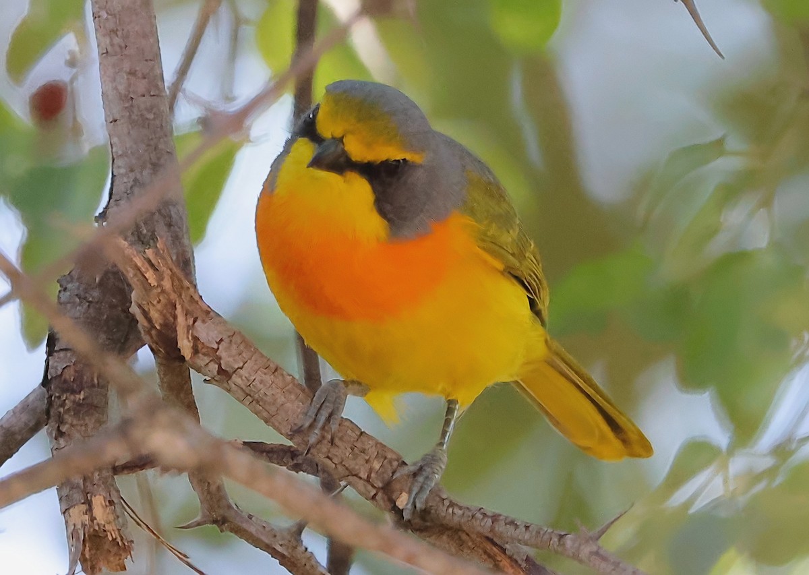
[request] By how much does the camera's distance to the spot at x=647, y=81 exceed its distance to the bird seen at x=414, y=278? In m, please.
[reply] Roughly 0.136 meters.
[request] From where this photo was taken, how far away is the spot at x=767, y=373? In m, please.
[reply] Roughly 0.360 meters.
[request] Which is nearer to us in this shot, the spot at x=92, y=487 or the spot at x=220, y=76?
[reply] The spot at x=92, y=487.
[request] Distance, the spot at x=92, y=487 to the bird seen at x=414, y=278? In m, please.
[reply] Roughly 0.100 meters.
